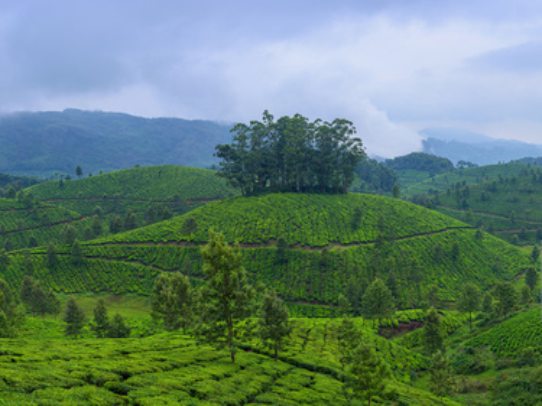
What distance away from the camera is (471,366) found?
64735 mm

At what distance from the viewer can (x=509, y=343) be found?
66835 millimetres

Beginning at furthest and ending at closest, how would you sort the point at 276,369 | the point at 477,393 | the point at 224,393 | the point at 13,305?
the point at 13,305
the point at 477,393
the point at 276,369
the point at 224,393

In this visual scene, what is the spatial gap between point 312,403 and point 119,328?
1831 inches

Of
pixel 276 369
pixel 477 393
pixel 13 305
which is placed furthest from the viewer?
pixel 13 305

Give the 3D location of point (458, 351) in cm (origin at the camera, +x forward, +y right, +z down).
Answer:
(7209, 3262, 2585)

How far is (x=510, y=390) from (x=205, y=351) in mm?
35318

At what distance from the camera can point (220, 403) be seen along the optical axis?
31.6 metres

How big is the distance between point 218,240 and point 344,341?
31.0m

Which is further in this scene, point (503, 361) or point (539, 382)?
point (503, 361)

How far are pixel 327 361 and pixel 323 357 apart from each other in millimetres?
2379

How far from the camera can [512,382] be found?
49.4 meters

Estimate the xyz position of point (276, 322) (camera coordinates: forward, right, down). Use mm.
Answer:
(48787, 852, 13530)

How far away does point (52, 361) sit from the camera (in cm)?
3598

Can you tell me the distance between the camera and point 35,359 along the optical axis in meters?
35.9

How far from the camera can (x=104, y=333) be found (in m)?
74.1

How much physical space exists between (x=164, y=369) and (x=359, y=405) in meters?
17.9

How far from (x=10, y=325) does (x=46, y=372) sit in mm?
39760

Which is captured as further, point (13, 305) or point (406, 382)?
point (13, 305)

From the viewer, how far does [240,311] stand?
43.2 metres

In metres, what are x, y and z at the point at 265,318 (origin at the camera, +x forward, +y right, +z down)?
(49.39, -0.44, 13.17)

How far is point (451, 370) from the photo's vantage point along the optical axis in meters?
56.2

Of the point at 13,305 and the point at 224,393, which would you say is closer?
the point at 224,393
